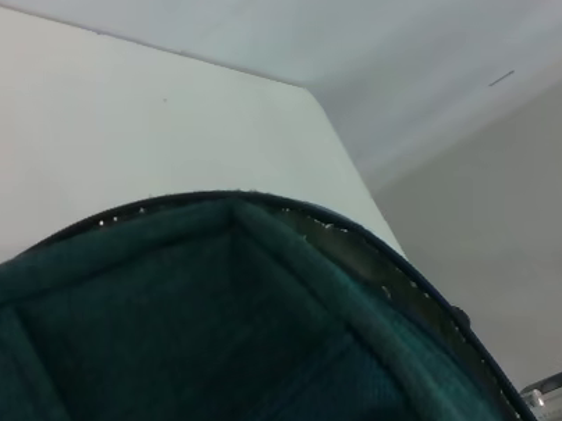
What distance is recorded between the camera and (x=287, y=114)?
80.2 cm

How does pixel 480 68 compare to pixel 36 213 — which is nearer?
pixel 36 213

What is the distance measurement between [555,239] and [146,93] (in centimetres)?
123.4

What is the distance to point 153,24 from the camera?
23.29 inches

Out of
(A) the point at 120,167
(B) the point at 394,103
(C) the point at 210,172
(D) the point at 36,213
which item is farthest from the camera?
(B) the point at 394,103

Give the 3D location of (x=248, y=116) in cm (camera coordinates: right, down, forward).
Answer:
(-2.8, -8.1, 72.2)

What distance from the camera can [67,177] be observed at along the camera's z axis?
463mm

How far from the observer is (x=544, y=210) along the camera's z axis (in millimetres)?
1647

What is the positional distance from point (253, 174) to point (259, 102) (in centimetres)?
10.8

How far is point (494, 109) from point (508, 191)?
0.213 metres

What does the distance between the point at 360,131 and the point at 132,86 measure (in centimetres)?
63.7

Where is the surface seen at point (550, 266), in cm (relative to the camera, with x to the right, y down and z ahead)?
(52.1, 10.8, 165.5)

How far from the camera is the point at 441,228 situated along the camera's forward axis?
1720mm

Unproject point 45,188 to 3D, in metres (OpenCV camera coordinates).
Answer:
(-0.123, -0.012, 0.443)

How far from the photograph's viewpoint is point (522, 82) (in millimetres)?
1424

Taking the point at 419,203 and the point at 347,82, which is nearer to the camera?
the point at 347,82

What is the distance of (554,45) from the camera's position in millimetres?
1277

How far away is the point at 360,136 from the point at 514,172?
57.0 cm

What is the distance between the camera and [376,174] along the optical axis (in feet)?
5.074

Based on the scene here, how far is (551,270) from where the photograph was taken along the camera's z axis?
1.655 m

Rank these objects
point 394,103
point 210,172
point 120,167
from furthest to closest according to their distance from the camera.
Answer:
point 394,103 → point 210,172 → point 120,167

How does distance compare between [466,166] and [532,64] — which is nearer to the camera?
[532,64]

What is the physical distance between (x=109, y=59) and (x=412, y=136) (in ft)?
2.870
